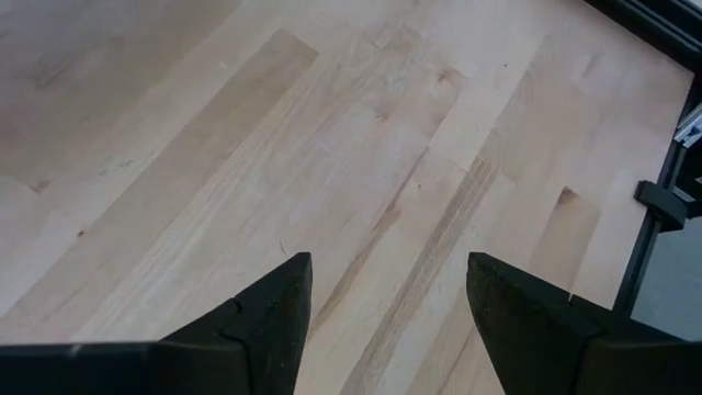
**Question:** distance camera the surface at (x=562, y=139)
[cm]
**Answer:** About 37.9 cm

**Question:** What depth would a depth sensor at the camera report for the surface at (x=92, y=26) (cm)?
**Answer:** About 32.1 cm

**Question:** How far away from the viewer does the surface at (x=168, y=59) sit (cm)?
**Answer:** About 32.6 cm

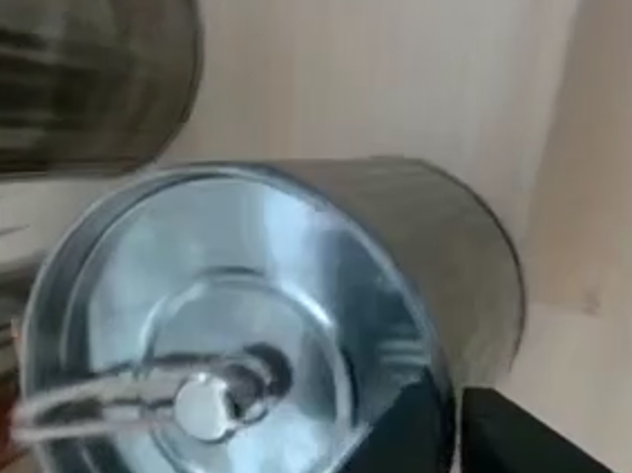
**Question:** distance camera the surface at (x=550, y=460)
[cm]
**Answer:** About 7.5 cm

**Question:** What depth would a depth sensor at the camera report for the surface at (x=77, y=416) (cm)?
**Answer:** About 11.9 cm

**Question:** How far away from the viewer does the surface at (x=349, y=36) sit (cm)?
**Answer:** About 18.9 cm

